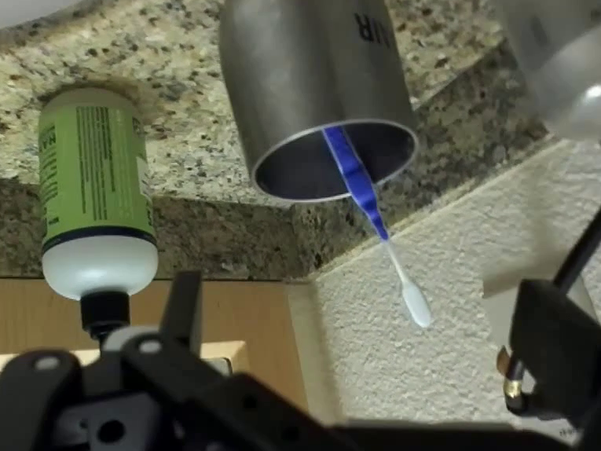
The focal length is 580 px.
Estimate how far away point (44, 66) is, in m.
0.342
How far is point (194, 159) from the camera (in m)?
0.471
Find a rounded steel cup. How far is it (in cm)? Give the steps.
Position in the image: (312, 60)
Edge pixels: (228, 92), (397, 50)
Span in pixels = √((397 - 228)² + (92 - 50)²) = 174 px
Physical span ≈ 8.4 cm
Depth = focal length × physical span / span in pixels = 580 × 8.4 / 174 = 28.0 cm
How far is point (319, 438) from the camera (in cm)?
8.4
